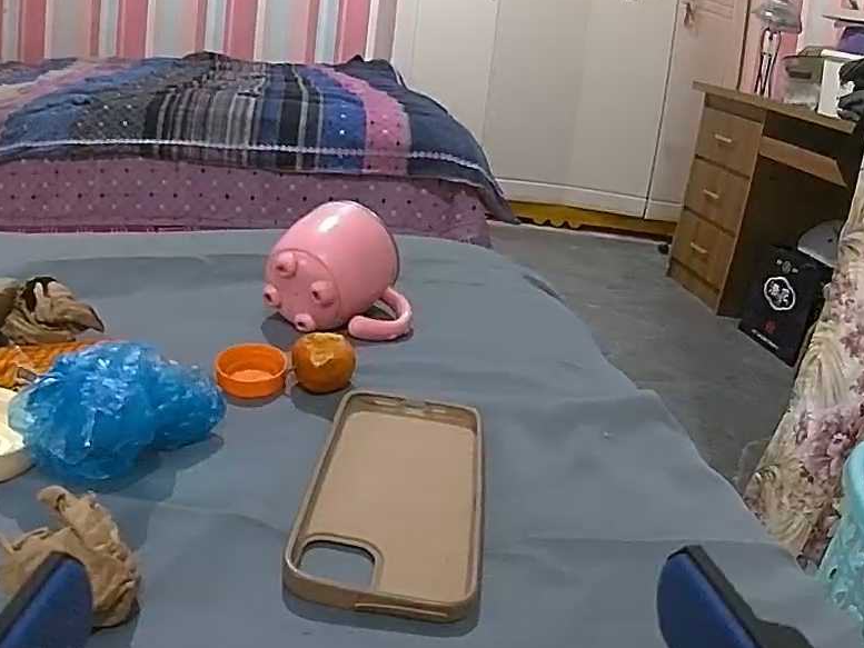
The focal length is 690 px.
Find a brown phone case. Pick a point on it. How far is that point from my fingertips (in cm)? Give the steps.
Where the fingertips would meet: at (376, 540), depth: about 12.9 cm
Brown phone case: at (393, 501), depth: about 30.0 cm
Forward = object depth - fingertip depth = 30.0 - 12.9 = 17.1 cm
Right of the fingertips: about 0.9 cm
Down from the fingertips: about 3.0 cm
Total distance = sqrt(forward^2 + right^2 + down^2) = sqrt(17.1^2 + 0.9^2 + 3.0^2) = 17.4 cm
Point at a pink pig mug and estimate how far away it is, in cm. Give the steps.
Location: (334, 271)
Opposite edges: (266, 271), (397, 271)
Size in the image = 397 - 266 = 131 px
Real size: about 8.9 cm
Depth = focal length * real size / size in the image = 690 * 8.9 / 131 = 46.9 cm
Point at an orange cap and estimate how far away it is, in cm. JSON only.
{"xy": [250, 368], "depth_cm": 39.5}
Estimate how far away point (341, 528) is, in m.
0.282
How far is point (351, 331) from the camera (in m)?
0.447
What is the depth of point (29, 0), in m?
2.726
